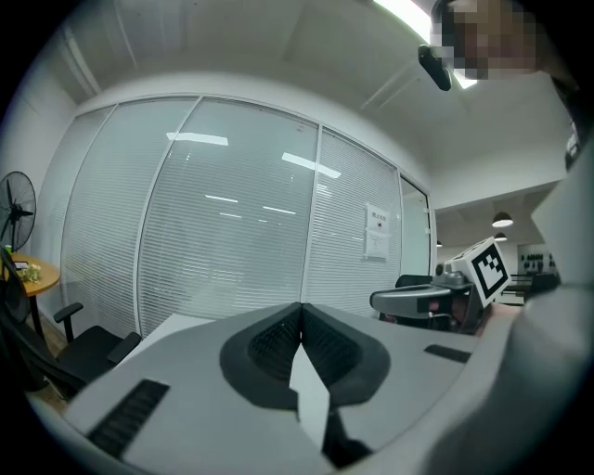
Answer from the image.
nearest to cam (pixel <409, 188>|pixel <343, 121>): pixel <343, 121>
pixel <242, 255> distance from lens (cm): 78.5
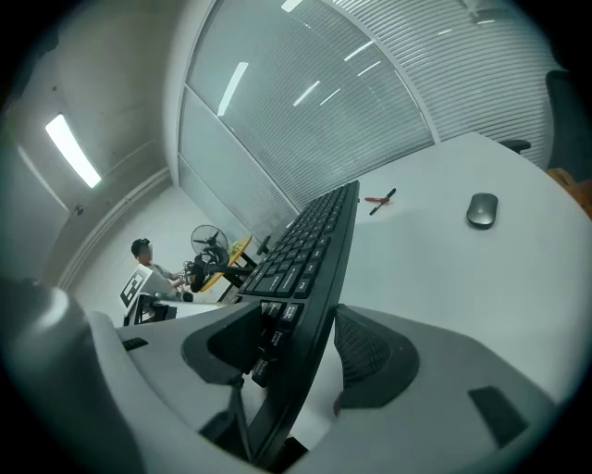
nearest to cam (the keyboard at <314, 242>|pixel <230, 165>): keyboard at <314, 242>
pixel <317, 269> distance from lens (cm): 12.0
